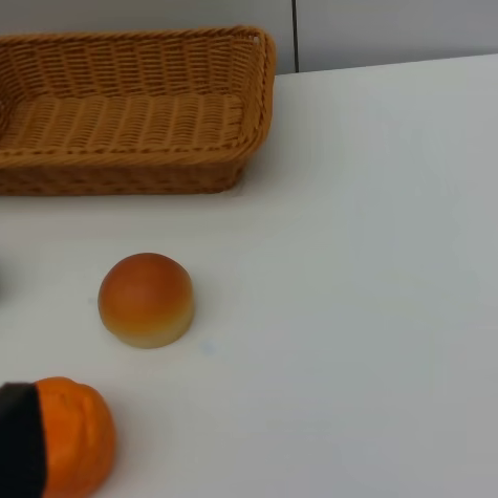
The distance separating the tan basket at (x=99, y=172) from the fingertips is 44 centimeters.
